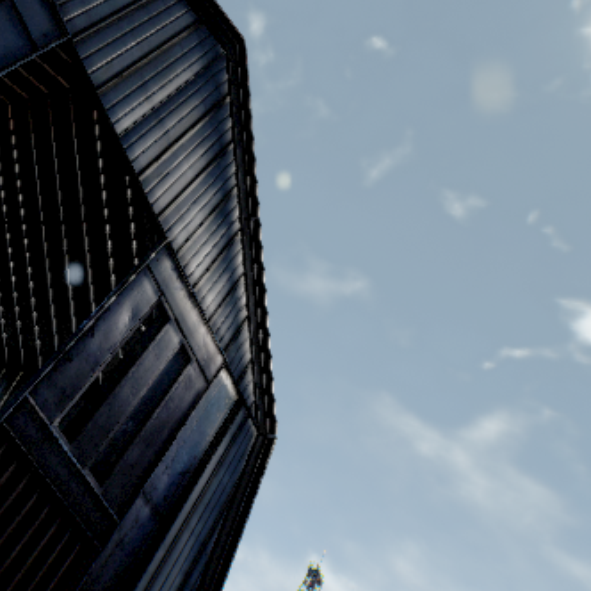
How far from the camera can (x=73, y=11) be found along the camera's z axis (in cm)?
1176

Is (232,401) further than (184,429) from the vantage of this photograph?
Yes

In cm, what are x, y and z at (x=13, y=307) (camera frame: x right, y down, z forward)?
(-1394, 68, 2644)

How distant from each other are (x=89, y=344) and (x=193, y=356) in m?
3.88

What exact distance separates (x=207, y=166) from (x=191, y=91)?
2235 mm

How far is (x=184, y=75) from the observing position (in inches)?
601

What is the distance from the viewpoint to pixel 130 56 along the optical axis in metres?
13.4

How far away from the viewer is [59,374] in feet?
39.9

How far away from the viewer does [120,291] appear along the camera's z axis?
13463mm

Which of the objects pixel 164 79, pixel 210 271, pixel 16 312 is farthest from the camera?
pixel 16 312

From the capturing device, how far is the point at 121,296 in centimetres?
1361

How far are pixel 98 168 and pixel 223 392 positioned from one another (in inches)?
408

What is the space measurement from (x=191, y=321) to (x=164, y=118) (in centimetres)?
571

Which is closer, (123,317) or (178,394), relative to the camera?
(123,317)

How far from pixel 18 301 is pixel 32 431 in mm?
16659

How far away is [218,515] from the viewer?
712 inches

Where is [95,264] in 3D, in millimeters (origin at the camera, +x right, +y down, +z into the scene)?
(-8404, -1242, 22767)

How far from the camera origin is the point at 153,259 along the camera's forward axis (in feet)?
47.6

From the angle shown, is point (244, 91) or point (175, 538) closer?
point (175, 538)

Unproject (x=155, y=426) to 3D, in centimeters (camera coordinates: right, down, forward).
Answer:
(-374, 341, 1506)

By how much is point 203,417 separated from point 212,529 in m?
3.48

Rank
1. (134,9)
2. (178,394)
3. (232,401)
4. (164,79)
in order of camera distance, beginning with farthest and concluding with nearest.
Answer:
1. (232,401)
2. (178,394)
3. (164,79)
4. (134,9)

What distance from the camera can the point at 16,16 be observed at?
1034 centimetres
